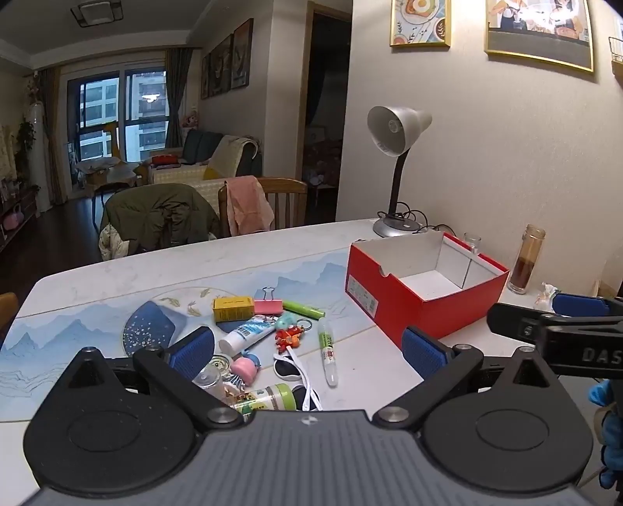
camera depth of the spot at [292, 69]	2037 mm
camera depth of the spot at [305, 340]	481 mm
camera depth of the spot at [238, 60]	2387 mm
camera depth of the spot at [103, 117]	3507 mm
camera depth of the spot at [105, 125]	3570 mm
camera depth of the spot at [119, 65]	3183 mm
